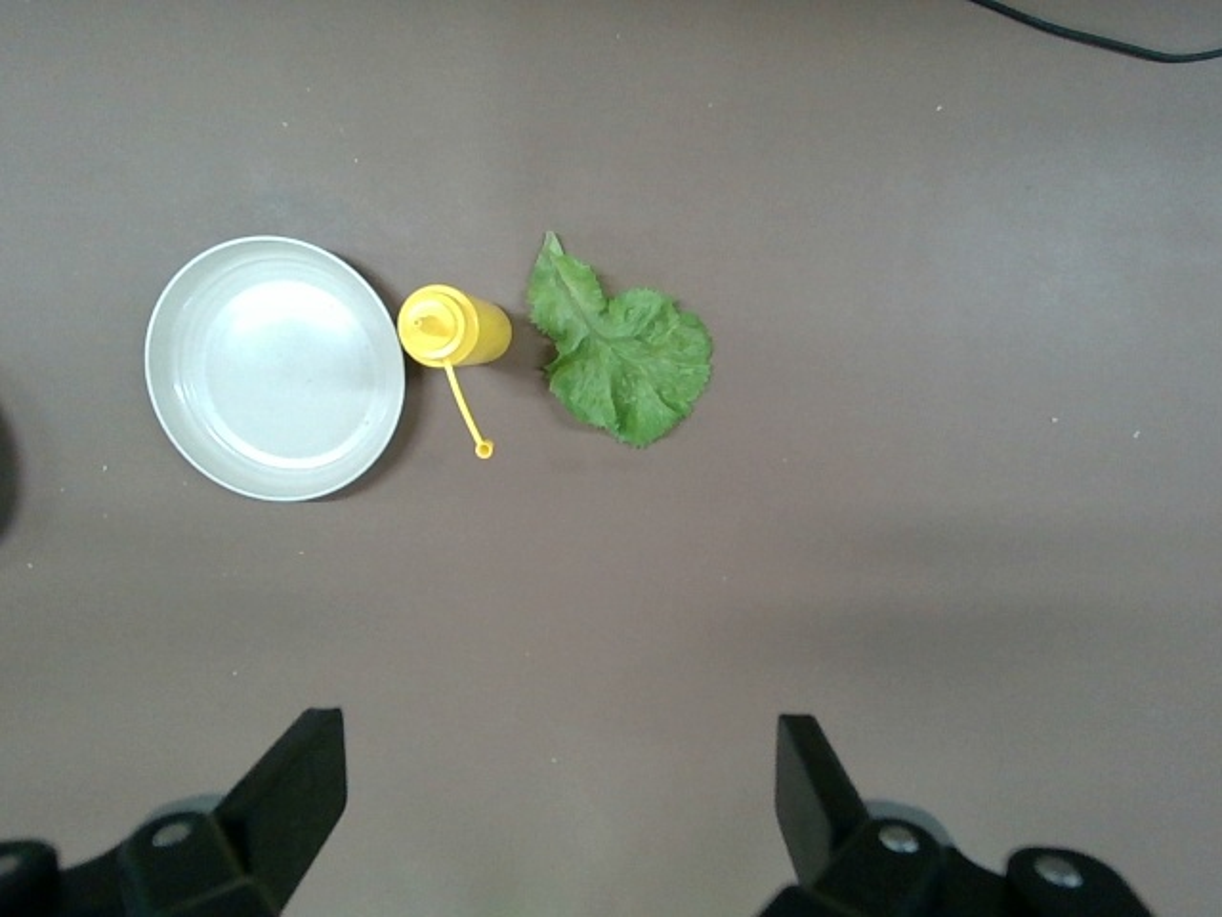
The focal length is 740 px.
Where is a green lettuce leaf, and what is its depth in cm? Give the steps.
Location: (631, 371)
Edges: (531, 307), (695, 396)
Span in the image = √((695 - 531)² + (396 - 307)²) = 187 px
True span ≈ 14.2 cm
Distance from the camera = focal length × true span / span in the image = 740 × 14.2 / 187 = 56.2 cm
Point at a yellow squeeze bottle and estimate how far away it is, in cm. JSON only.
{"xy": [451, 329], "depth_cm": 42.5}
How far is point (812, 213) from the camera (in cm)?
55.0
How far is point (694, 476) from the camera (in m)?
0.58
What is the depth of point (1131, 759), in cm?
61.0
